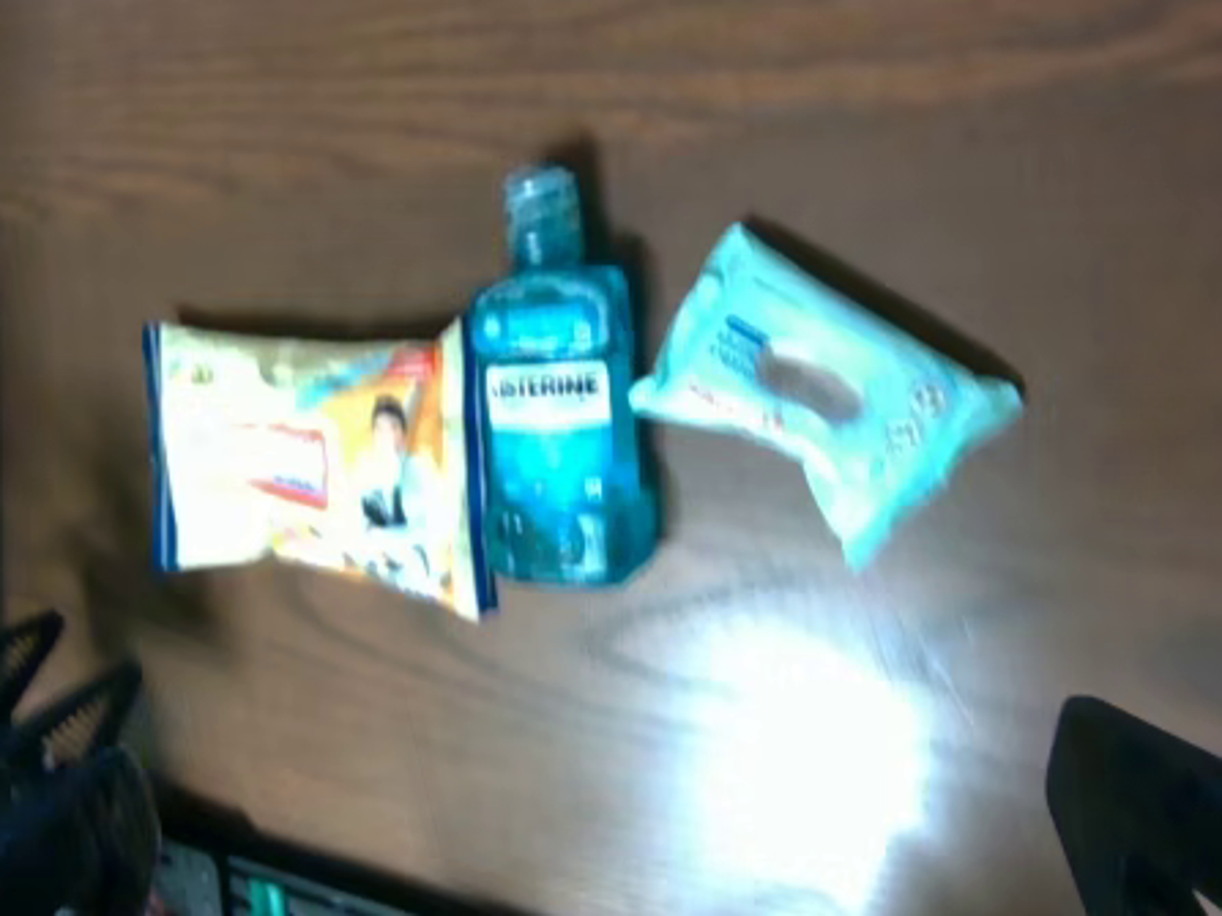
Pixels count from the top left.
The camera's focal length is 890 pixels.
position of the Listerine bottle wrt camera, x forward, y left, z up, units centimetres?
(37.3, 0.1, -2.1)
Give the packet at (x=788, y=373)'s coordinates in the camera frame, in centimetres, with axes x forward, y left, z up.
(32.9, -8.0, 3.5)
